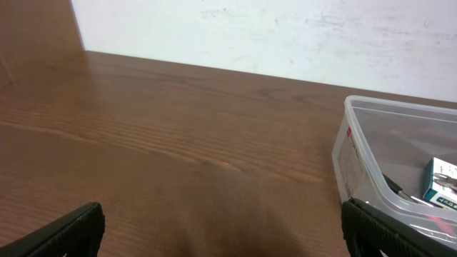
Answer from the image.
With respect to the gripper tips, the lateral displacement of the container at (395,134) is 25 cm to the right.
The estimated depth of the container from the camera is 34 cm.
